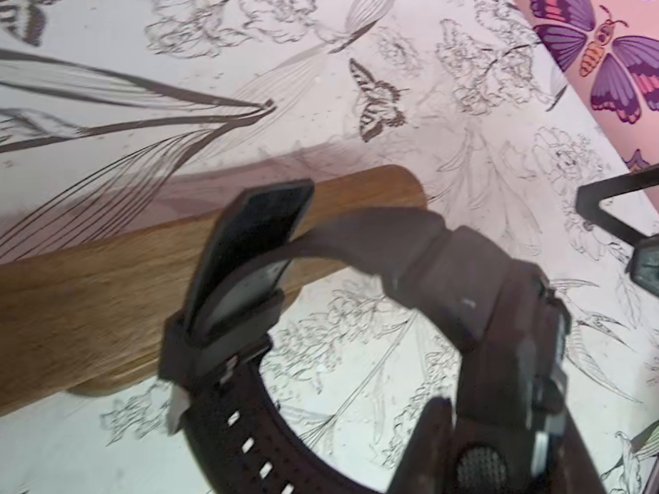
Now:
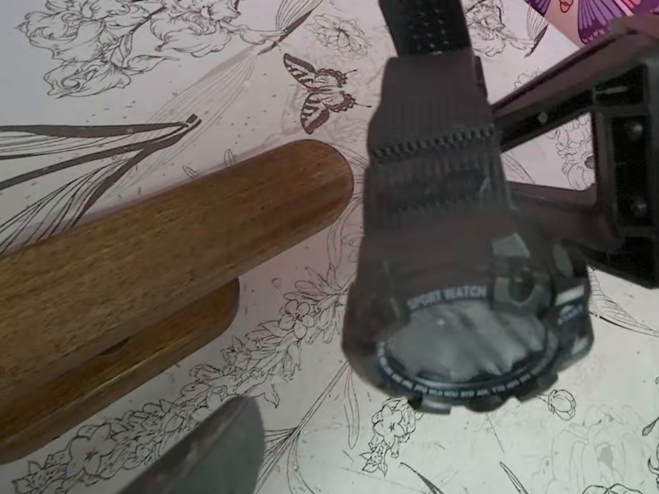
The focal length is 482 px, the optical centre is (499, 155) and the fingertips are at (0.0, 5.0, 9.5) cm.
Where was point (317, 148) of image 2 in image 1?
[406, 176]
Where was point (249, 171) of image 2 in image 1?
[355, 185]
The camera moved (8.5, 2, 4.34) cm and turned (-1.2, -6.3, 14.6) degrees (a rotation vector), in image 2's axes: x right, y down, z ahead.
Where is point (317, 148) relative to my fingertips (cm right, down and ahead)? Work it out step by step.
Match in image 1: (406, 176)
Lens distortion: small
Without the rotation = (406, 176) rotated by (1.2, 6.3, -14.6) degrees = (466, 182)
Parallax in x = 466 - 317 = 149 px
Pixels from centre = 466 - 499 = -33 px
Depth = (focal length * move right - pixels from centre * move ahead) / parallax = (482 * 8.5 - (-33) * 4.34) / 149 = (4097 - (-143.22)) / 149 = 4240.22 / 149 = 28.5 cm
Right of the camera = (x - centre x) * depth / focal length = (317 - 499) * 28.5 / 482 = -10.8 cm
Down from the camera = (y - centre y) * depth / focal length = (148 - 155) * 28.5 / 482 = -0.4 cm
Offset = (right, down, depth) - fingertips = (-10.8, -0.4, 28.5) - (0.0, 5.0, 9.5) = (-10.8, -5.4, 19.0) cm
Between the fingers? no
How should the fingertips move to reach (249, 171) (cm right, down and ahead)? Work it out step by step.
Match in image 1: (355, 185)
Lens distortion: small
Without the rotation = (355, 185) rotated by (1.2, 6.3, -14.6) degrees = (421, 202)
Parallax in x = 421 - 249 = 172 px
Pixels from centre = 421 - 499 = -78 px
Depth = (focal length * move right - pixels from centre * move ahead) / parallax = (482 * 8.5 - (-78) * 4.34) / 172 = (4097 - (-338.52)) / 172 = 4435.52 / 172 = 25.8 cm
Right of the camera = (x - centre x) * depth / focal length = (249 - 499) * 25.8 / 482 = -13.4 cm
Down from the camera = (y - centre y) * depth / focal length = (171 - 155) * 25.8 / 482 = 0.9 cm
Offset = (right, down, depth) - fingertips = (-13.4, 0.9, 25.8) - (0.0, 5.0, 9.5) = (-13.4, -4.1, 16.3) cm
Between the fingers? no
